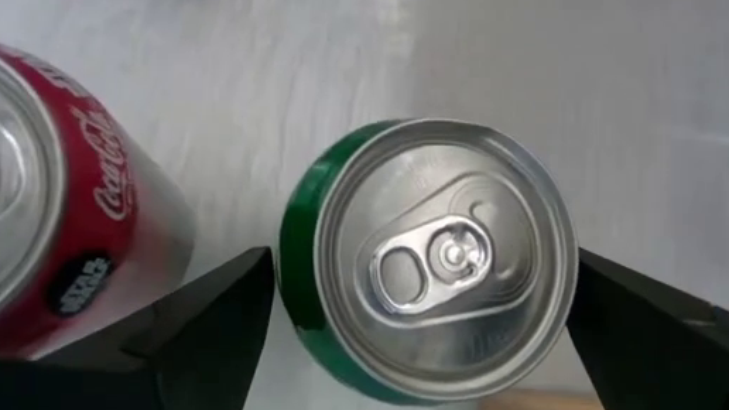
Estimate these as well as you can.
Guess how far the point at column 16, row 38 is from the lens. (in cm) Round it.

approx. 20 centimetres

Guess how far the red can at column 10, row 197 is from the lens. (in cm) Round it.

approx. 8 centimetres

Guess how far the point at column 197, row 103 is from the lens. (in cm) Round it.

approx. 21 centimetres

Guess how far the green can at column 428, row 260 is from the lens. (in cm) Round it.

approx. 9 centimetres

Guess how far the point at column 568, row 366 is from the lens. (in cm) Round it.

approx. 23 centimetres

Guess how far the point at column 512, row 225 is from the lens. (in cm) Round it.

approx. 9 centimetres

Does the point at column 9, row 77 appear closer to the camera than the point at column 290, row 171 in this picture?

yes

